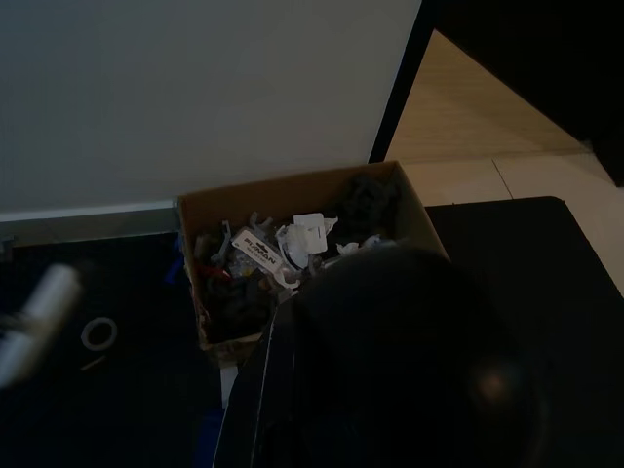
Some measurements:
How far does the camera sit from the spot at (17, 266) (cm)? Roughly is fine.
Around 67 centimeters.
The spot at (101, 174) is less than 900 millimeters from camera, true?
yes
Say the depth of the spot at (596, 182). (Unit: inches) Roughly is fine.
I'd say 36 inches.
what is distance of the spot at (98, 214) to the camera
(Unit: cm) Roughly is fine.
I'd estimate 66 centimeters.
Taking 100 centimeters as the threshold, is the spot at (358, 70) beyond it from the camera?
no
